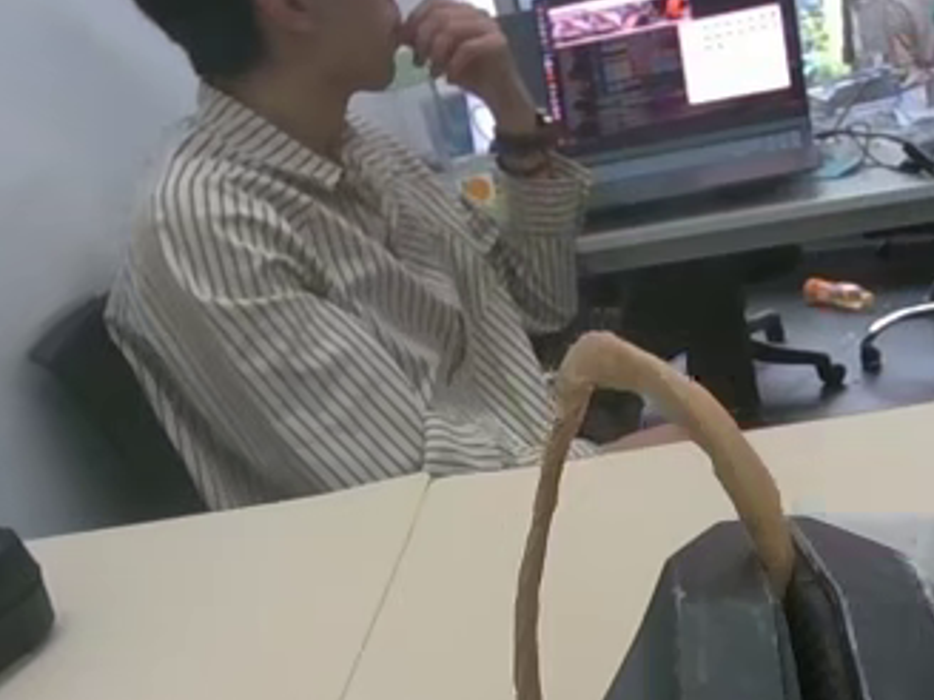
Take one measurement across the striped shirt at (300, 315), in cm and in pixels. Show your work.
Physical size ≈ 36.8 cm
Edge pixels: (120, 278), (538, 365)
Size in the image = √((538 − 120)² + (365 − 278)²) = 427 px
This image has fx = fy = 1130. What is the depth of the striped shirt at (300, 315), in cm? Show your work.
Depth = focal length × physical size ÷ size in the image = 1130 × 36.8 ÷ 427 = 97.4 cm
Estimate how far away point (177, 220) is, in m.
0.852
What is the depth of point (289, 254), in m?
0.887
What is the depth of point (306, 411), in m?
0.872
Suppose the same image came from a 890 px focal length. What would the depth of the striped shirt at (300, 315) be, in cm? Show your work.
Depth = focal length × physical size ÷ size in the image = 890 × 36.8 ÷ 427 = 76.7 cm
